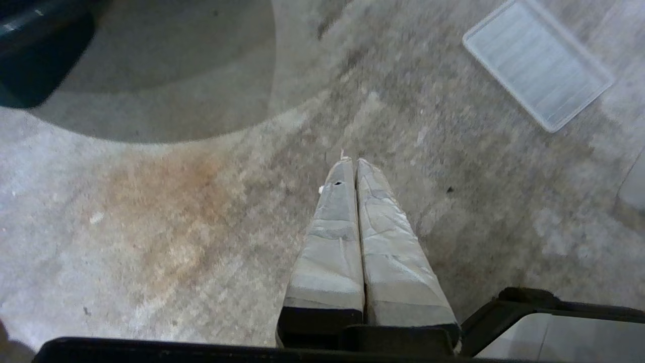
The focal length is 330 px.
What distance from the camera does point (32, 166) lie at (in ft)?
2.10

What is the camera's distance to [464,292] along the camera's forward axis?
23.59 inches

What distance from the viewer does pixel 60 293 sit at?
60.0 centimetres

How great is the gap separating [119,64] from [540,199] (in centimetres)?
89.2

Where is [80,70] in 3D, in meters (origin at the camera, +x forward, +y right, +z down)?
(0.671, -0.503, -0.242)

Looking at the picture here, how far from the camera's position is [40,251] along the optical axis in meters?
0.61

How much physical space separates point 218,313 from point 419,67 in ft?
2.04

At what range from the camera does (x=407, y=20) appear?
686 millimetres

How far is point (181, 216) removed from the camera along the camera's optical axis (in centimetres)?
62.2

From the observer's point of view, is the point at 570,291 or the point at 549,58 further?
the point at 549,58

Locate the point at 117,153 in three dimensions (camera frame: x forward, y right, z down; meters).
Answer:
(0.642, -0.407, -0.068)

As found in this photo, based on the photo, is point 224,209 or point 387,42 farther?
point 387,42

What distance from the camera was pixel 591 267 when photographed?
1.986 feet

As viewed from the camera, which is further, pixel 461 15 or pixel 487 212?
pixel 461 15

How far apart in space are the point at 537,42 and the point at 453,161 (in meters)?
0.32

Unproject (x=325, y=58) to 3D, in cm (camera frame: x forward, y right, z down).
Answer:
(67.3, 0.6, -26.6)

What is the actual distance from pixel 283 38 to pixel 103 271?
57.8 cm

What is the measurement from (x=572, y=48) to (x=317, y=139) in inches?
22.25

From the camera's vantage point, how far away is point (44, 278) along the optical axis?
23.80 inches

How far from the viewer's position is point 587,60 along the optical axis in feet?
2.18

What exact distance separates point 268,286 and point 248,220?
0.13 meters
